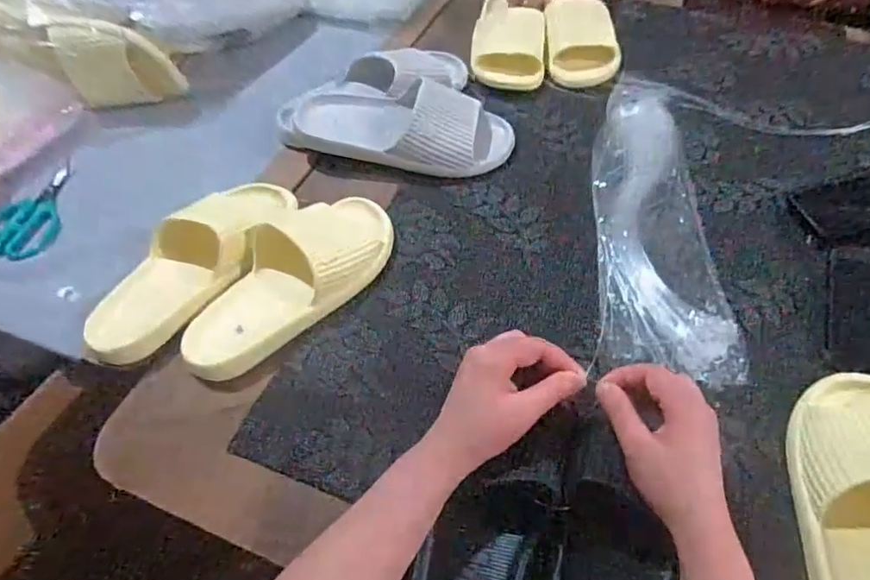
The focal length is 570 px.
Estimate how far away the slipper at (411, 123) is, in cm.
67.7
